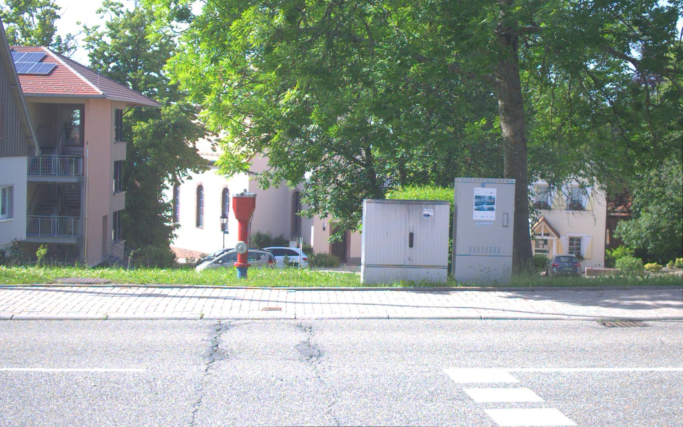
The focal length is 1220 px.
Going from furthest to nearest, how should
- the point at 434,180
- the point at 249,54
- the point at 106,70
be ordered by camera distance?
the point at 106,70 > the point at 434,180 > the point at 249,54

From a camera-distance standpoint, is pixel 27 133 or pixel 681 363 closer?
pixel 681 363

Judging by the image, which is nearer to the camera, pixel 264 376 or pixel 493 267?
pixel 264 376

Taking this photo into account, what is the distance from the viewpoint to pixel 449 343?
11.6m

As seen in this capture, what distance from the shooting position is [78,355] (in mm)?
10598

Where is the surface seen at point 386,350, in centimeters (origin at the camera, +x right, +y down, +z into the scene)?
(43, 127, 1103)

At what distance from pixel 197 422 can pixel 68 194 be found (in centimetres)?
6257

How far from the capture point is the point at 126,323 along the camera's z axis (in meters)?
12.8

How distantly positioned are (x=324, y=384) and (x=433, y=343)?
243 cm

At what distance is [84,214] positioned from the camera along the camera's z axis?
68848 millimetres

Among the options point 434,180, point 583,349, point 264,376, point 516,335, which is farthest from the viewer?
point 434,180

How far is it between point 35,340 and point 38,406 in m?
3.36

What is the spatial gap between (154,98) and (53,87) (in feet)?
43.0

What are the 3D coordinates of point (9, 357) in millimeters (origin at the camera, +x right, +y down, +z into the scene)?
(-2823, 1260, 10422)

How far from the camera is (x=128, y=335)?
466 inches

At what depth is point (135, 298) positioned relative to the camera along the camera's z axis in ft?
48.1

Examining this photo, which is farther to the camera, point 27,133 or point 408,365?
point 27,133

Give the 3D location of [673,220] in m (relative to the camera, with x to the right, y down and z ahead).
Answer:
(13.83, 0.45, 50.41)

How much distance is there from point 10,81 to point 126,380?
37.8 metres

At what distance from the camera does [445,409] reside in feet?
27.5

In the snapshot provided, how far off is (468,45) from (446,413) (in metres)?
8.20

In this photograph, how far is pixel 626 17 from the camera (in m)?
17.0

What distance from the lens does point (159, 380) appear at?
30.5ft
